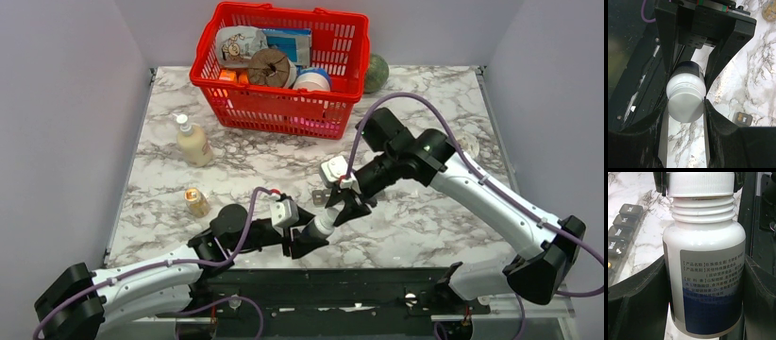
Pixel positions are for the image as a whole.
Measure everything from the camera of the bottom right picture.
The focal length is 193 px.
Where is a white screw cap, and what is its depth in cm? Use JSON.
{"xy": [700, 183], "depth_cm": 9.0}
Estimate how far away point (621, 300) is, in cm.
6.7
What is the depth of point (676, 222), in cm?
10.5
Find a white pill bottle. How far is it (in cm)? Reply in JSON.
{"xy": [704, 261], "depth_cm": 9.7}
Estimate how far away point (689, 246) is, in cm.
9.6
